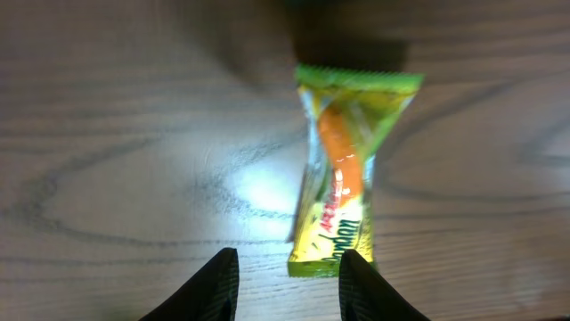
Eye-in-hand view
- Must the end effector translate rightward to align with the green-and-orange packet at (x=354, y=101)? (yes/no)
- yes
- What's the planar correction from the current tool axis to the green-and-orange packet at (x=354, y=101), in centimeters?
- It's 3.1 cm right and 3.9 cm up.
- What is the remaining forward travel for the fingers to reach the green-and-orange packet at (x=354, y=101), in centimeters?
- Around 6.0 cm forward.
